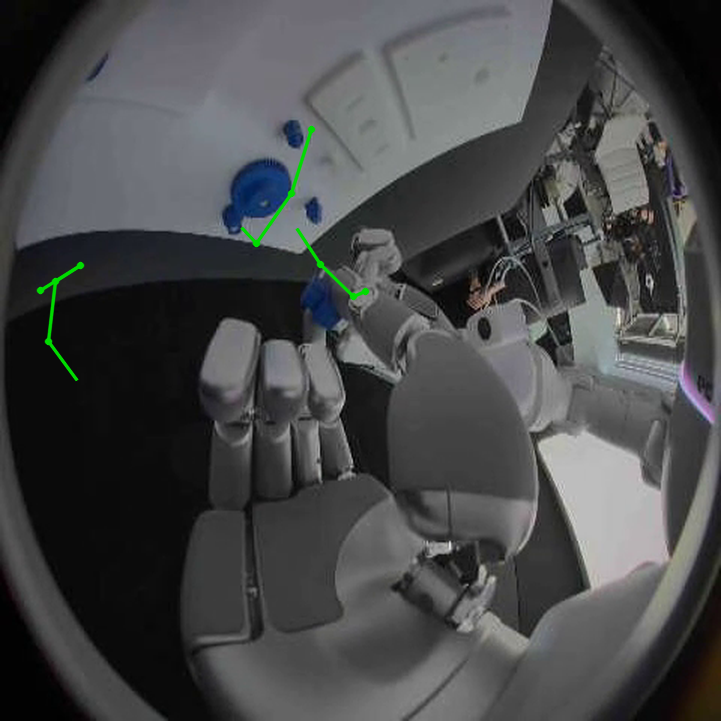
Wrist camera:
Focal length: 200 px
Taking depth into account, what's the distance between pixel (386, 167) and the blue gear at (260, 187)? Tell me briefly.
The Euclidean distance from pixel (386, 167) to the blue gear at (260, 187) measures 15.6 cm.
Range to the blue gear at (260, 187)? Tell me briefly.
Measured from the camera, the blue gear at (260, 187) is 15.1 cm away.
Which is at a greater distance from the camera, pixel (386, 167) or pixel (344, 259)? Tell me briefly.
Comparing how far pixel (386, 167) and pixel (344, 259) are from the camera, the farther is pixel (344, 259).
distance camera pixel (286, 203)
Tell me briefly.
Along the camera's viewing axis, pixel (286, 203) is 21.0 cm out.
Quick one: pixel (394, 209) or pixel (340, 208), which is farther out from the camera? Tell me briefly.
Seen from the camera, of pixel (340, 208) and pixel (394, 209) the further one is pixel (394, 209).
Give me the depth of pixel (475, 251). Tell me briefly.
The camera sees pixel (475, 251) at a depth of 116.1 cm.
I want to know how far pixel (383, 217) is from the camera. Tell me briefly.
Measured from the camera, pixel (383, 217) is 34.3 cm away.
